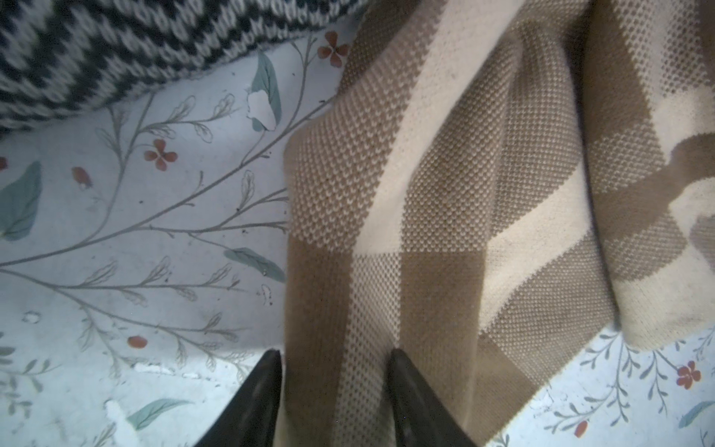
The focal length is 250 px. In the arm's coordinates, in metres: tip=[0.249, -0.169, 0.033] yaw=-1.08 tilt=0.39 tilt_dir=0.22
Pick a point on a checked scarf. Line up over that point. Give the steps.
Checked scarf: pixel (445, 193)
Going straight down, the gripper lands at: (342, 363)
Error right in the image: about 0.039 m
Error up in the image: about 0.061 m
Image right, in the arm's axes = (cos(yaw), sin(yaw)) = (cos(-1.08), sin(-1.08)) = (0.471, -0.882)
Image up, in the arm's axes = (-sin(yaw), cos(yaw)) = (0.882, 0.471)
Move = error right * image right + error up * image up = 0.039 * (0.471, -0.882) + 0.061 * (0.882, 0.471) = (0.072, -0.006) m
Target = tip + move = (0.249, -0.169) + (0.072, -0.006) = (0.321, -0.175) m
Distance to move = sqrt(0.072^2 + (-0.006)^2) = 0.072 m
Lined up before the move (within 0.02 m)? 0.072 >= 0.02, so no
